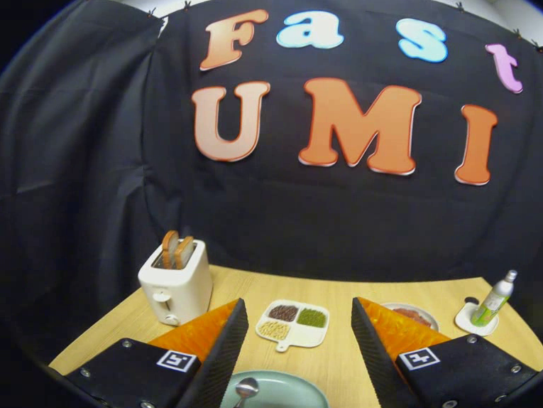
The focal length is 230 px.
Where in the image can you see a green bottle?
(493, 299)

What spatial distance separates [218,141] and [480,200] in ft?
3.17

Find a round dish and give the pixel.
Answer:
(412, 313)

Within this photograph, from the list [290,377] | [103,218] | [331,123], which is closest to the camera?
[290,377]

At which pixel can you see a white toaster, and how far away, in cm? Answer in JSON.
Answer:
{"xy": [176, 283], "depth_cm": 41.1}

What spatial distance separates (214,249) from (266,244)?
25.7cm

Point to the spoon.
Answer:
(239, 404)

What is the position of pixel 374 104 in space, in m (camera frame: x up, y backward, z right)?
(0.350, -0.594, 0.301)

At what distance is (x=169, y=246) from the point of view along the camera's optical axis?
0.48 meters

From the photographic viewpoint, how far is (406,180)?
0.63 m

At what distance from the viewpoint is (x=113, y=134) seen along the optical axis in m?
0.84

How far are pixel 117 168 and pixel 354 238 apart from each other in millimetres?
1048

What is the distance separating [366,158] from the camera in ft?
2.14

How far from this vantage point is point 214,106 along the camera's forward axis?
779mm

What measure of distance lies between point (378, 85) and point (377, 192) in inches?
15.53

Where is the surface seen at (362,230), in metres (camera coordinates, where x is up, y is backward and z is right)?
(-0.101, -0.718, 0.296)

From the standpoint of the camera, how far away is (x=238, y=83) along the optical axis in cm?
72.2

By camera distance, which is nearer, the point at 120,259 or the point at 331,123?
the point at 331,123

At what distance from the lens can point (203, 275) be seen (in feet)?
1.73

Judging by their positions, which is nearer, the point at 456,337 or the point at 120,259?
the point at 456,337

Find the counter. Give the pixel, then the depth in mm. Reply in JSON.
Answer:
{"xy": [337, 367], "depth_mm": 332}

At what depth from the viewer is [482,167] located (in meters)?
0.52
